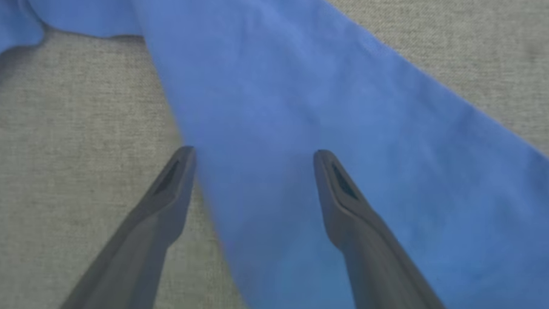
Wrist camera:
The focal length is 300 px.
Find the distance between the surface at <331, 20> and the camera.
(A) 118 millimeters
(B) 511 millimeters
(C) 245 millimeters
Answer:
A
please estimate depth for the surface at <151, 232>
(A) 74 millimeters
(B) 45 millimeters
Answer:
A
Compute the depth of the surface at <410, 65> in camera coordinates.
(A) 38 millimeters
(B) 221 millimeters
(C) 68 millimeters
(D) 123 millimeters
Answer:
D
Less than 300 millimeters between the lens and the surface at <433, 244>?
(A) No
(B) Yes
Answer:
B
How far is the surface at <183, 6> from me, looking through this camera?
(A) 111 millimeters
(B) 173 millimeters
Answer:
A
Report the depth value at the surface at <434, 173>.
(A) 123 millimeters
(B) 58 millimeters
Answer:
A
